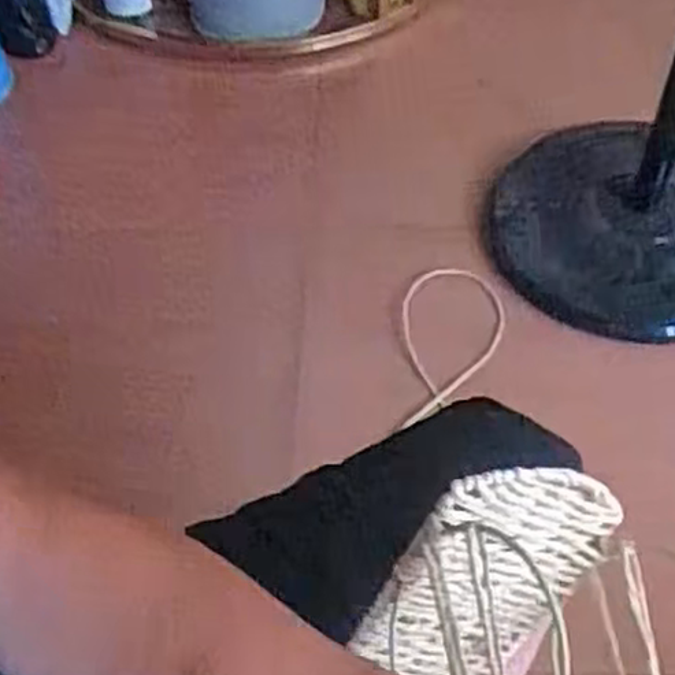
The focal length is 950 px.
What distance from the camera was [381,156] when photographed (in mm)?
1375

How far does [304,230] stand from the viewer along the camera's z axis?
1308mm

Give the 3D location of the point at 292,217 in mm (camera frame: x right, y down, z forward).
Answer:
(-62, -162, 1316)

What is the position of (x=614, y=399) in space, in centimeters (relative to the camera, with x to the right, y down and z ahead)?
(31.6, 7.2, 109.7)

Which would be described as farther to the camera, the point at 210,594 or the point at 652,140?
the point at 652,140

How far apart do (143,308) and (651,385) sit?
0.661 metres

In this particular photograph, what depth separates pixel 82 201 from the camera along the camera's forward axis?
128.1cm

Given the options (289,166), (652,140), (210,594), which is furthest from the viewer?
(289,166)

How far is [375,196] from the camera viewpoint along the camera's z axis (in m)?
1.340

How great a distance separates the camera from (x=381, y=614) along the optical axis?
0.470 metres

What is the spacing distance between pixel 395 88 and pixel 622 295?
17.41 inches

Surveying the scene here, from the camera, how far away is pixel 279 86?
139.5 centimetres

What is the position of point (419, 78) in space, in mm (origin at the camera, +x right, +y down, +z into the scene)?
(117, -369, 1410)

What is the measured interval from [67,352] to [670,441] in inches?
31.27

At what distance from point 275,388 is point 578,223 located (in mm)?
448

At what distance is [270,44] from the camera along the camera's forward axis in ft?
4.553

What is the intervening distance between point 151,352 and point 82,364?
0.100m

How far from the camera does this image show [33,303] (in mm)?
1300

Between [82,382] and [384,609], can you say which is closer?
[384,609]

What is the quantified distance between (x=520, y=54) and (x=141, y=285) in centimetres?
64.9

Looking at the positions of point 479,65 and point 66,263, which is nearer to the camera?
point 66,263

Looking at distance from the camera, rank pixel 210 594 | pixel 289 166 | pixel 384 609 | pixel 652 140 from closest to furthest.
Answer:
pixel 210 594 < pixel 384 609 < pixel 652 140 < pixel 289 166

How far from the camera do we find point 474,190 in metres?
1.343
